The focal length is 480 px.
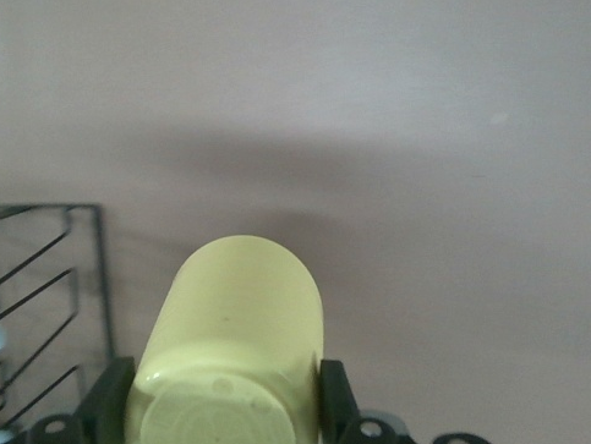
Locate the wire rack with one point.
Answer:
(14,283)

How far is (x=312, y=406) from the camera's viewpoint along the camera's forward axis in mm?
139

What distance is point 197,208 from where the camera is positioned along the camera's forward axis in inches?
14.75

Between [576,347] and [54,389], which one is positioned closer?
[576,347]

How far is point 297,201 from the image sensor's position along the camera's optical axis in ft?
1.212

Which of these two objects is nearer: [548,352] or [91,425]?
[91,425]

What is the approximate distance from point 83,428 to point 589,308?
0.380 meters

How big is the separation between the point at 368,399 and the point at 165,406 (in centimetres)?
30.4

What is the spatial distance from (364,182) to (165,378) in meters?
0.260

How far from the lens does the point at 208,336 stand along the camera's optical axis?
0.137m

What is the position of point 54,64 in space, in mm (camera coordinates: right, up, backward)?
(-190, 124, -355)

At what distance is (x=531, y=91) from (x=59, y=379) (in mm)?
450

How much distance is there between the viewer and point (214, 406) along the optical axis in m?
0.131

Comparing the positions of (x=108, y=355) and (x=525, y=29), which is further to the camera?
(x=108, y=355)

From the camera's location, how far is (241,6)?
1.117 feet

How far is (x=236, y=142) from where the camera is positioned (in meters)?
0.362

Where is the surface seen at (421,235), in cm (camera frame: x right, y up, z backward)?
(9.6, -1.0, -37.1)

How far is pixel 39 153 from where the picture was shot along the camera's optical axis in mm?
371

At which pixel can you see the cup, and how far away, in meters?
[226, 370], 0.129 meters
